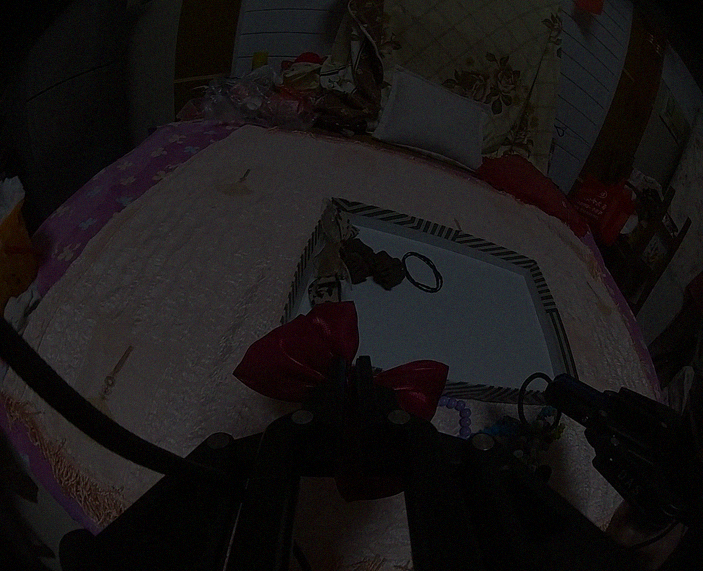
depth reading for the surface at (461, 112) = 31.4 inches
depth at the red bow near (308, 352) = 5.0 inches
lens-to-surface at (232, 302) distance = 9.8 inches
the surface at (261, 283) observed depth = 10.7 inches
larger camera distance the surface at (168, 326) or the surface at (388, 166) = the surface at (388, 166)
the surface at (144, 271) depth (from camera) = 9.8 inches
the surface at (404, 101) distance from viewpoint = 30.9 inches
